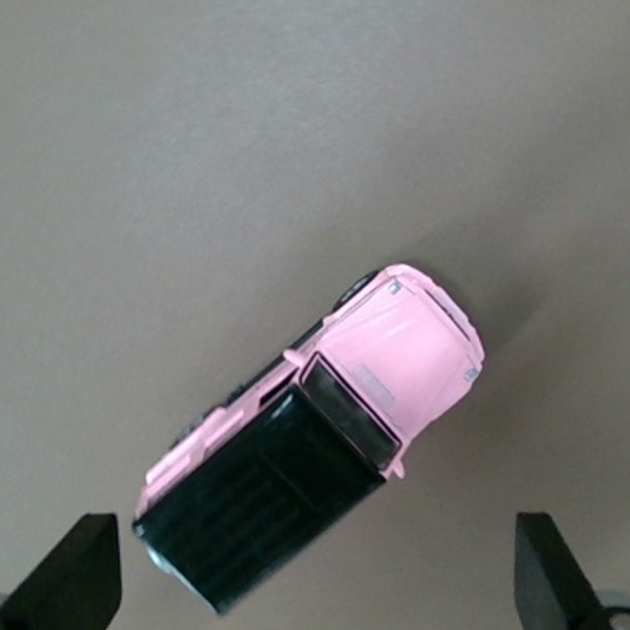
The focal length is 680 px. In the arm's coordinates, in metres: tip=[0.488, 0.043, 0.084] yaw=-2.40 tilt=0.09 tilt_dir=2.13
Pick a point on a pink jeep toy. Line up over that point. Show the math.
Pink jeep toy: at (396, 356)
Going straight down, the gripper lands at: (329, 450)
Offset right in the image: about 0.022 m
Offset up in the image: about 0.024 m
Image right, in the arm's axes = (cos(yaw), sin(yaw)) = (cos(-2.40), sin(-2.40)) = (-0.737, -0.675)
Image up, in the arm's axes = (-sin(yaw), cos(yaw)) = (0.675, -0.737)
Move = offset right * image right + offset up * image up = 0.022 * (-0.737, -0.675) + 0.024 * (0.675, -0.737) = (0.000, -0.033) m
Goal = tip + move = (0.488, 0.043) + (0.000, -0.033) = (0.488, 0.010) m
Length of the move = sqrt(0.000^2 + (-0.033)^2) = 0.033 m
Already lined up (within 0.02 m)? 0.033 >= 0.02, so no
